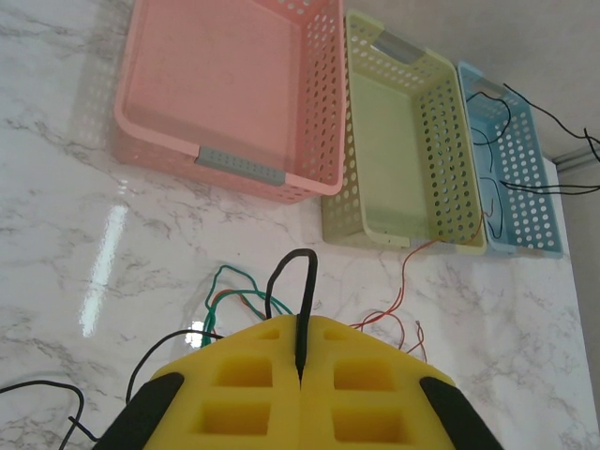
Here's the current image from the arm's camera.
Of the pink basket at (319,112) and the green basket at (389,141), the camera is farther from the green basket.
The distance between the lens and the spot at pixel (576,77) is 65 cm.
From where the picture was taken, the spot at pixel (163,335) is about 32 cm away.
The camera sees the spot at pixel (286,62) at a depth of 47 cm.
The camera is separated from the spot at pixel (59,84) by 32 cm.
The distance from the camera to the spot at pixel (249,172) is 31 cm.
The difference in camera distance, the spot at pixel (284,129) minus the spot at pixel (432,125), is -11 cm.
